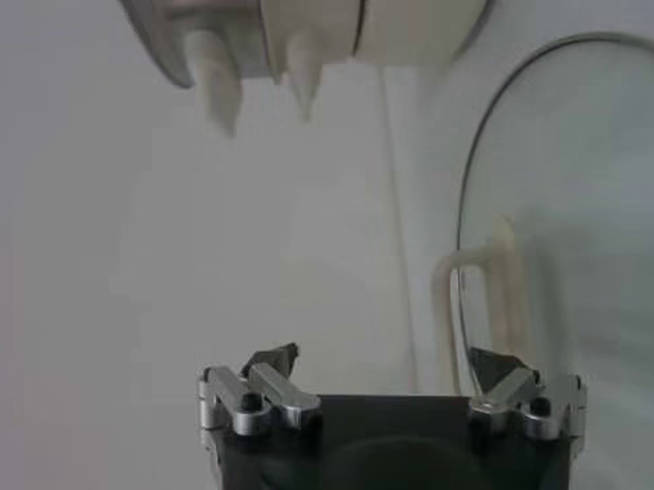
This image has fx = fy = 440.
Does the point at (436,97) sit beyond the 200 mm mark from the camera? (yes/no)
Yes

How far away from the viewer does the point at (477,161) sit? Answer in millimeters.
336

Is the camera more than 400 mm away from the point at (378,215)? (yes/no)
Yes

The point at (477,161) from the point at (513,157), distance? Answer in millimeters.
57

